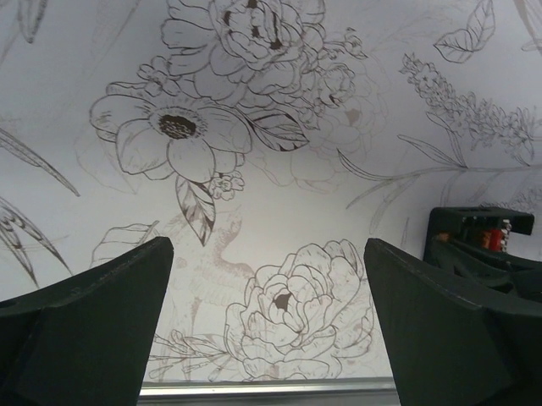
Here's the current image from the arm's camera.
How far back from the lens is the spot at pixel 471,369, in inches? About 2.8 inches.
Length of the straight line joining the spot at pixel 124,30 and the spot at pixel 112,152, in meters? About 0.073 meters.
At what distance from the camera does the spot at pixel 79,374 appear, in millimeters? About 79 millimeters.
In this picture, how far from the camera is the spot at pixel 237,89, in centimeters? About 22.1 centimeters.
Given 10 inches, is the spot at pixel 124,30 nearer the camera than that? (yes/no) Yes.
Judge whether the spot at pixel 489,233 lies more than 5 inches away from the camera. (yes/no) Yes.
